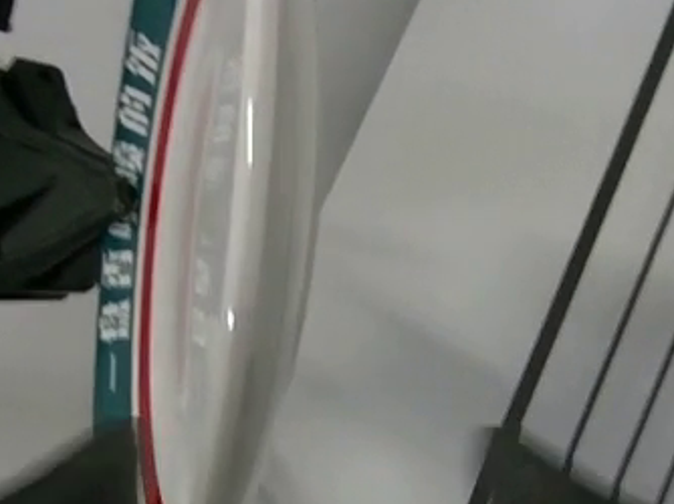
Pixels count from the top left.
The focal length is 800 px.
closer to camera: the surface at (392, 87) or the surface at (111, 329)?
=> The surface at (111, 329).
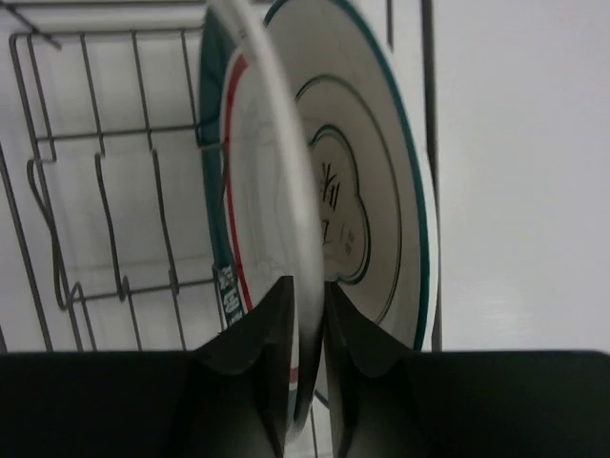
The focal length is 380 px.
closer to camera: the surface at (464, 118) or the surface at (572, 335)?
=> The surface at (464, 118).
